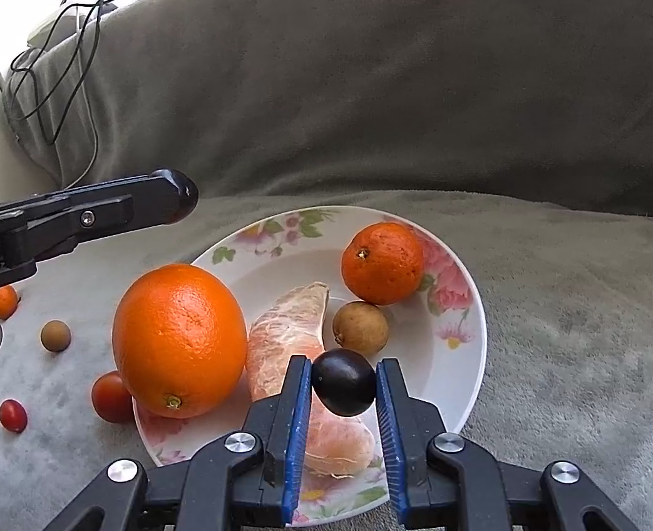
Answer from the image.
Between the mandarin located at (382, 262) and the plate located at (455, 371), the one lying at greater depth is the mandarin.
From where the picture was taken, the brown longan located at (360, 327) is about 175 mm away.
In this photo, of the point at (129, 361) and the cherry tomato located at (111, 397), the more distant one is the cherry tomato located at (111, 397).
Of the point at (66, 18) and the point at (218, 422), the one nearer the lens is the point at (218, 422).
